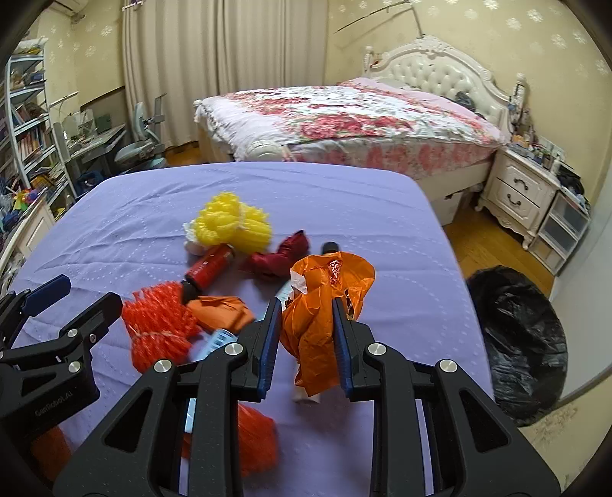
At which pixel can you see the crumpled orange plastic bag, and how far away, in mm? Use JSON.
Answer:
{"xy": [325, 298], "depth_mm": 109}

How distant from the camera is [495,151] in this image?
112.8 centimetres

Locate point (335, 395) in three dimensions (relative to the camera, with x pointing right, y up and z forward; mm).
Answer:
(20, -104, 141)

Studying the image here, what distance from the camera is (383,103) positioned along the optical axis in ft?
3.92

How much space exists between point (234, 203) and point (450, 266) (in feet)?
0.76

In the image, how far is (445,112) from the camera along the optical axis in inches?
45.42

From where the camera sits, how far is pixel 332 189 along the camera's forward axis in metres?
0.34

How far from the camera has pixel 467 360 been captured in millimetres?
147

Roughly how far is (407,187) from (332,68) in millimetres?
3234

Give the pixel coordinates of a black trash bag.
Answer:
[524, 337]

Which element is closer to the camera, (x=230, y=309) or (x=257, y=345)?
(x=257, y=345)

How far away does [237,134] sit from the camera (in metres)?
0.59

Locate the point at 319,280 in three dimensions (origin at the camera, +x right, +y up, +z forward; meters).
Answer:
(0.006, -0.017, 0.119)

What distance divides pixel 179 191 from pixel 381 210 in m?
0.33

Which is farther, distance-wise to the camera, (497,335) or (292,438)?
(497,335)

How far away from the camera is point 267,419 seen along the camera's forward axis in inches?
4.37

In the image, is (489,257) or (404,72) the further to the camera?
(404,72)

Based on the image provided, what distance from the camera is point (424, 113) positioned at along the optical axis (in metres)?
1.04

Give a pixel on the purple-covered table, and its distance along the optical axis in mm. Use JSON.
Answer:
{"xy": [383, 214], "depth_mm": 296}
